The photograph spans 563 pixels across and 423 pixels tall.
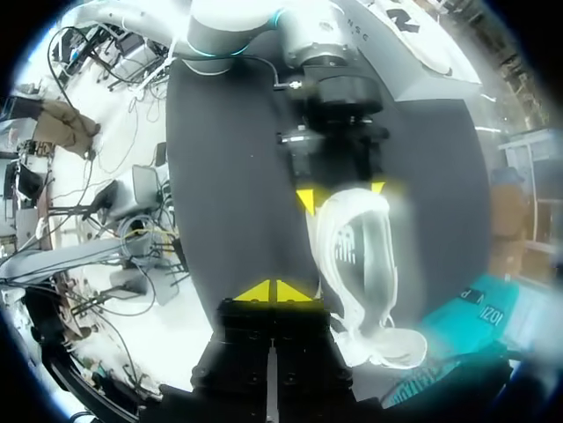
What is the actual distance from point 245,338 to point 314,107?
0.183 m

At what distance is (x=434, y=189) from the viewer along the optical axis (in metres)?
0.238

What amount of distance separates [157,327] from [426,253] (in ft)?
5.752

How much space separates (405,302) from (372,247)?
178 mm

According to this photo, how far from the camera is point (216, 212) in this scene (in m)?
0.264

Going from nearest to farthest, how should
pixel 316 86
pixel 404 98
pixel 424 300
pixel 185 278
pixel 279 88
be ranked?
pixel 316 86, pixel 279 88, pixel 404 98, pixel 424 300, pixel 185 278

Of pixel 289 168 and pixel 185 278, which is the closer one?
pixel 289 168

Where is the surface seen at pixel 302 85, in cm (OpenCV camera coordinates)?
(3.1, -14.9, 17.9)

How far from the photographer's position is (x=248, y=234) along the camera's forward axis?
10.29 inches

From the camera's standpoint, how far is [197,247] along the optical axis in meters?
0.268

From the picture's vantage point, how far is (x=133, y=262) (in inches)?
29.28

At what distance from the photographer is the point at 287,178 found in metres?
0.255

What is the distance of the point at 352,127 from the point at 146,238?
1128 mm

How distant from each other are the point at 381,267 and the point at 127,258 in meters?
1.059

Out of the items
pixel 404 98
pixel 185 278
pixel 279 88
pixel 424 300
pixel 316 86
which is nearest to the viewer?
pixel 316 86

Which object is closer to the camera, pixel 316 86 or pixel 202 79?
pixel 316 86

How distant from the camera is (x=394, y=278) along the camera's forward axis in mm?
162

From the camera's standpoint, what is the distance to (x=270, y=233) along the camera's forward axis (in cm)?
25.9

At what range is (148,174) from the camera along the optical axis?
2.801ft

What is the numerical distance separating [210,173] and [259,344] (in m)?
0.246

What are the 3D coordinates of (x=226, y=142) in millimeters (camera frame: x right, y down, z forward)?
(-74, -105, 258)

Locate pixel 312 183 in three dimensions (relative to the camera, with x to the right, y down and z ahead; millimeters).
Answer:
(43, -34, 212)

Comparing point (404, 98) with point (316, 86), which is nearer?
point (316, 86)
